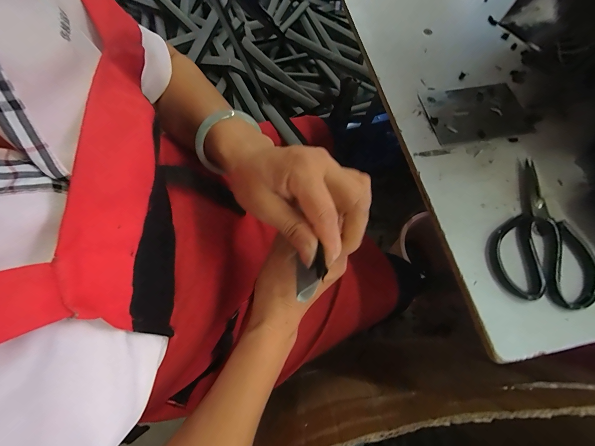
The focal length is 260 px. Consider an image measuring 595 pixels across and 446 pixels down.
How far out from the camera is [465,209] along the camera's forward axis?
0.321 metres

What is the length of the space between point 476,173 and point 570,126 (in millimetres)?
183

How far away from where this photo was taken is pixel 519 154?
348mm

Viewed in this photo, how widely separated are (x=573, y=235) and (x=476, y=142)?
0.154m

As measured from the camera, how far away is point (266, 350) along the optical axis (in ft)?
0.722

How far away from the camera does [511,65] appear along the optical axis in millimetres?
411

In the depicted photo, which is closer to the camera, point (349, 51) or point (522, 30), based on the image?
point (522, 30)

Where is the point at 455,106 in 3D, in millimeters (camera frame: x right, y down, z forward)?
(227, -167, 377)

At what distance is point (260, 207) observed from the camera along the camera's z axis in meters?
0.195

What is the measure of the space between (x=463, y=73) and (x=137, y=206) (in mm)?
478

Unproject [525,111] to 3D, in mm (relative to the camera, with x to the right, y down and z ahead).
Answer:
(324, -158, 373)

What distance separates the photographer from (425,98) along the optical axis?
38.3 centimetres

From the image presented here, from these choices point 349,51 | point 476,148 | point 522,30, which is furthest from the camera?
point 349,51

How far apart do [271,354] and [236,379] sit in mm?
33

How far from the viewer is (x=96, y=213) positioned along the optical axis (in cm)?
16.6

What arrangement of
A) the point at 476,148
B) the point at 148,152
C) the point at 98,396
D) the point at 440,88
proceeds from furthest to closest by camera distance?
the point at 440,88 → the point at 476,148 → the point at 148,152 → the point at 98,396

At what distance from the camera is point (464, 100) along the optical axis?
382 millimetres

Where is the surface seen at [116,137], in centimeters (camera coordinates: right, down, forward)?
(-13.2, -6.2, 19.1)

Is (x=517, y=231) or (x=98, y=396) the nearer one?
(x=98, y=396)

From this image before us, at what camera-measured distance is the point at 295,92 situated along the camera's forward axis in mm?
723

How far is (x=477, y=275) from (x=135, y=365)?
1.088 ft

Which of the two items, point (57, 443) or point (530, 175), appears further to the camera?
point (530, 175)

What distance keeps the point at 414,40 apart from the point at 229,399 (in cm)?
55.8
